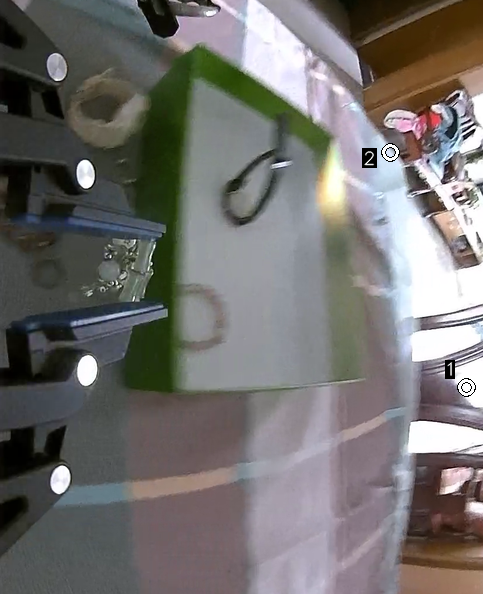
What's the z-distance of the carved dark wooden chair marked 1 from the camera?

79.3 cm

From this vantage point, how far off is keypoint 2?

76.3 cm

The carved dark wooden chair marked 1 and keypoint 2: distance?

63.1 cm

